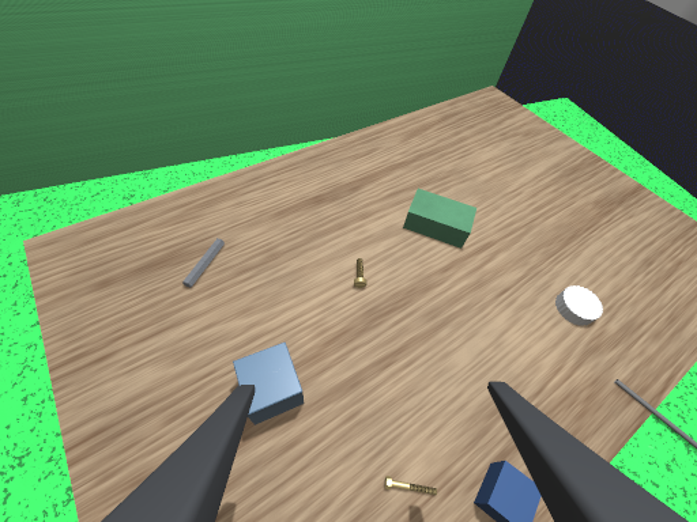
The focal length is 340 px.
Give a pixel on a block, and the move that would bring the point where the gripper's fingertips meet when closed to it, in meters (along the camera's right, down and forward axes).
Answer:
[270, 382], offset (-0.059, 0.026, 0.079)

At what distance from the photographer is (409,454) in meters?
0.230

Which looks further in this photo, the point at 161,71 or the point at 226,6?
the point at 161,71

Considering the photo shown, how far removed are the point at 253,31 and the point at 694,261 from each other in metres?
0.568

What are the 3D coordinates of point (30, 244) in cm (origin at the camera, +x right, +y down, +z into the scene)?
(-27.8, -1.5, 29.8)

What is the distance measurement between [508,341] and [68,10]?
1.780ft

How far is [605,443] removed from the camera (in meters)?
0.244

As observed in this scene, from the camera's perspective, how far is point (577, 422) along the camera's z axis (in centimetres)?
25.1

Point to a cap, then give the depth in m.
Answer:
[579,305], 0.295 m

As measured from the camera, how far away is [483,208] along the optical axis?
1.217ft

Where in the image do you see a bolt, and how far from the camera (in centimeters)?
(409,485), 21.6 centimeters

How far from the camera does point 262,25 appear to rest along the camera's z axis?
432 millimetres

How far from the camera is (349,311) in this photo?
28.7 centimetres

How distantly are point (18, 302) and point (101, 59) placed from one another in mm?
300

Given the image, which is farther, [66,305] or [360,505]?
[66,305]

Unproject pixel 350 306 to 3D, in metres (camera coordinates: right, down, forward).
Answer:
(0.002, 0.039, 0.290)

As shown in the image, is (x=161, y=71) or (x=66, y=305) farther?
(x=161, y=71)

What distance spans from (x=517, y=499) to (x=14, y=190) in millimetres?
677

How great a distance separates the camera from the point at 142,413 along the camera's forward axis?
0.756ft

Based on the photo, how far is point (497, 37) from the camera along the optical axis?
577mm
